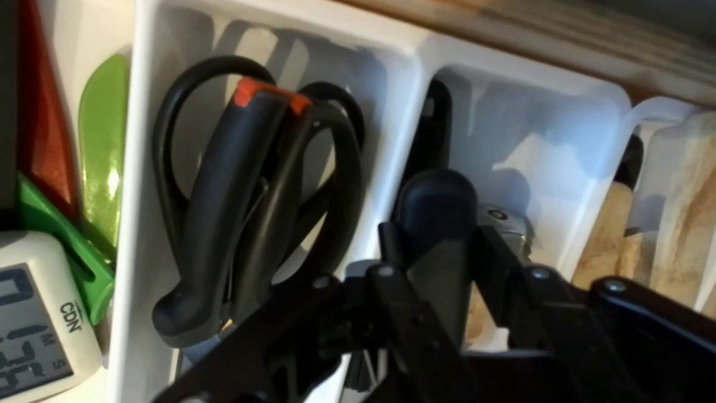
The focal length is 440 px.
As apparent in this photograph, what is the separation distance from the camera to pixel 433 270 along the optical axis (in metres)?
0.16

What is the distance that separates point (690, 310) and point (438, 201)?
0.08m

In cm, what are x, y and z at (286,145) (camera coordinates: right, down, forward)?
(-2.4, -1.9, 14.9)

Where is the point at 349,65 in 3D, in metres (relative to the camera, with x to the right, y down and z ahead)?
(-0.004, -0.057, 0.185)

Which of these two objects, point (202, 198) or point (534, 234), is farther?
point (534, 234)

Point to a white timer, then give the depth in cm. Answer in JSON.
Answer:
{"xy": [19, 329], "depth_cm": 17.6}

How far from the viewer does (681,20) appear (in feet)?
0.41

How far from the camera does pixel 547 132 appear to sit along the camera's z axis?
0.21 metres

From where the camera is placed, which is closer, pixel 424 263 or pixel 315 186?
pixel 424 263

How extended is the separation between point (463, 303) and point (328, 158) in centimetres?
8.1

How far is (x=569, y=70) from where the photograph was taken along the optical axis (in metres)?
0.17

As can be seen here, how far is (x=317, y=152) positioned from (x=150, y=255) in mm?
77

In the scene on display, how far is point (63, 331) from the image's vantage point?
0.18m

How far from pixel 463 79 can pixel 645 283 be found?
130mm

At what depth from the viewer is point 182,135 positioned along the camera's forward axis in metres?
0.16

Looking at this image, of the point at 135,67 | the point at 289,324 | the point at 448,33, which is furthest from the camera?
the point at 448,33

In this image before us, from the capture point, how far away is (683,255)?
193 mm

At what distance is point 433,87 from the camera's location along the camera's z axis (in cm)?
19.2
